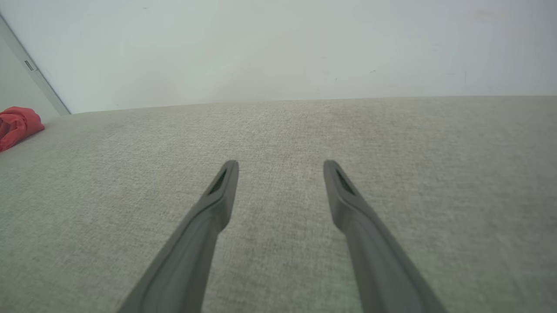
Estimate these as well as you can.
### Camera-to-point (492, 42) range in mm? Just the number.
337

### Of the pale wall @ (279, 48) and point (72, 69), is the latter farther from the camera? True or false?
True

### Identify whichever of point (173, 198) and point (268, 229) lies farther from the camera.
point (173, 198)

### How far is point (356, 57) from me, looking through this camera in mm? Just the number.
410

